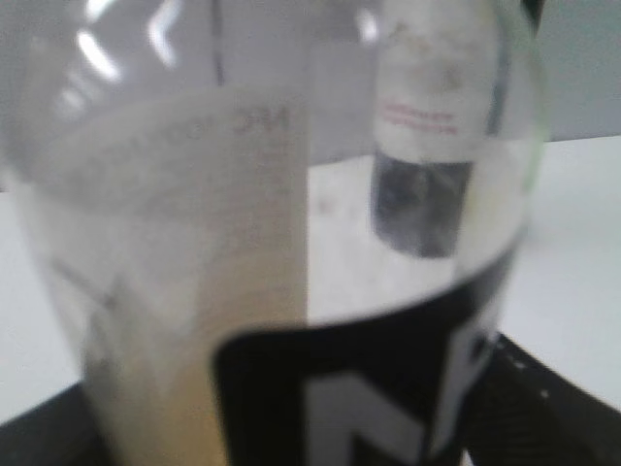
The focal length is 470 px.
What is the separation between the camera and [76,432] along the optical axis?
6.9 centimetres

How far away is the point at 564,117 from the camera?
0.355 meters

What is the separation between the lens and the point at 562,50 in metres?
0.329

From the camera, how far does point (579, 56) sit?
0.333 m

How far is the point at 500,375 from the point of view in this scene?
9.2 cm

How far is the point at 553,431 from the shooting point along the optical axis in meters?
0.071

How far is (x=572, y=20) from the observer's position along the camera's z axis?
1.047 feet

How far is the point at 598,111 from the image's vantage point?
1.166 ft

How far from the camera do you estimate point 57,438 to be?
0.067 meters
